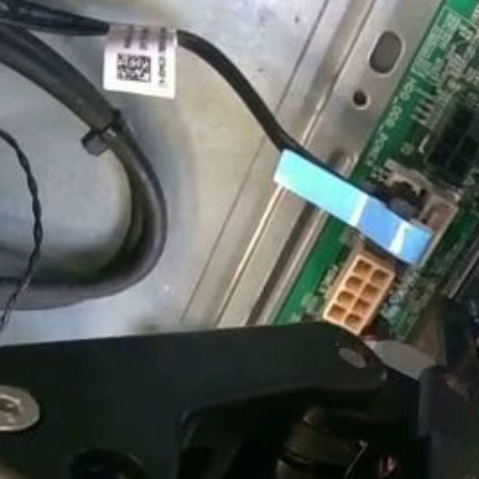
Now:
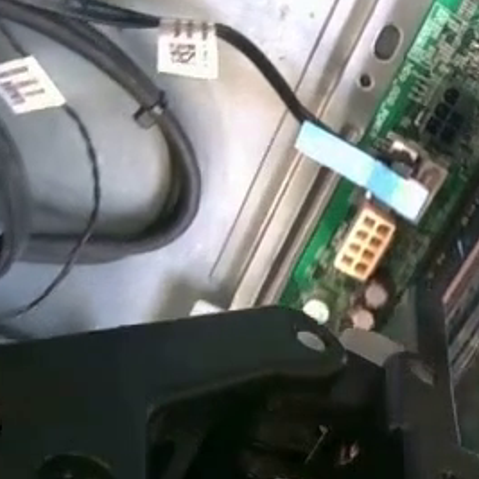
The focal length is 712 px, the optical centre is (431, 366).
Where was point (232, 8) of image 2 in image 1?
[199, 11]
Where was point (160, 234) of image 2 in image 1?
[120, 275]
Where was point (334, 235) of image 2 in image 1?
[323, 281]
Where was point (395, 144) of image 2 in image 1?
[395, 175]
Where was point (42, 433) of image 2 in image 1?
on the gripper
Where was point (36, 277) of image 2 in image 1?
out of view
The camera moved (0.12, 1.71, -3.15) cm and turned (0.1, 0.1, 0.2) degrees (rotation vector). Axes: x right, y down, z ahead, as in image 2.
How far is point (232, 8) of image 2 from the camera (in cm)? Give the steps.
Same point in image 1: (199, 11)
Lens distortion: small
With the camera's turn undone = (199, 11) rotated by (-0.1, -0.1, -0.2) degrees = (197, 13)
Parallax in x = 197 - 232 = -35 px
Pixels from centre = 197 - 431 = -234 px
Depth = (focal length * move right - pixels from centre * move ahead) / parallax = (712 * 0.12 - (-234) * (-3.15)) / (-35) = (85.44 - 737.1) / (-35) = -651.66 / (-35) = 18.6 cm
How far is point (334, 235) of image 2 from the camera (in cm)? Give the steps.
Same point in image 1: (323, 281)
Lens distortion: small
With the camera's turn undone = (323, 281) rotated by (-0.1, -0.1, -0.2) degrees = (321, 283)
Parallax in y = 283 - 235 = 48 px
Pixels from centre = 283 - 366 = -83 px
Depth = (focal length * move down - pixels from centre * move ahead) / parallax = (712 * 1.71 - (-83) * (-3.15)) / 48 = (1217.52 - 261.45) / 48 = 956.07 / 48 = 19.9 cm
